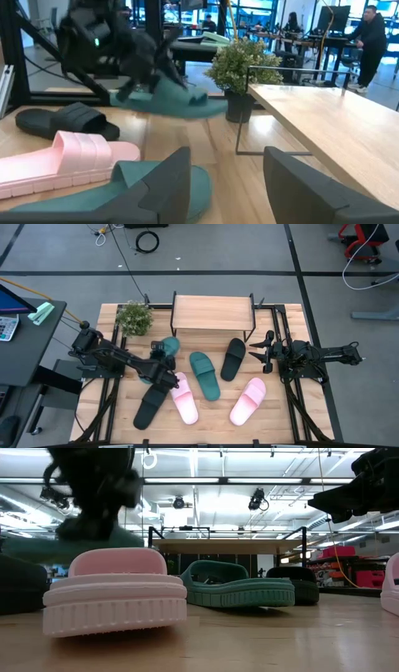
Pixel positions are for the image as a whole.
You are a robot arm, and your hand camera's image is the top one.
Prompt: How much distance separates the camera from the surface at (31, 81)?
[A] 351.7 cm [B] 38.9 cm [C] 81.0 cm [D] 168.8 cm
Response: C

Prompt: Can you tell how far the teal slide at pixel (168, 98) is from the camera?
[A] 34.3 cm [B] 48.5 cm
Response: B

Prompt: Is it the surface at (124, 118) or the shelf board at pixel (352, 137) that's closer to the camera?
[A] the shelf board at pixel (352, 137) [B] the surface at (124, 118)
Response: A

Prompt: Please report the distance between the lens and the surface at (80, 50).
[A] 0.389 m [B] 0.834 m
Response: A

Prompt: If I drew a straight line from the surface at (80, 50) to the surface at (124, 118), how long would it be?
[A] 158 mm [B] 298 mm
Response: B

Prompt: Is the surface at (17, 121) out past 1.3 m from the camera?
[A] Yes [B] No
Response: B

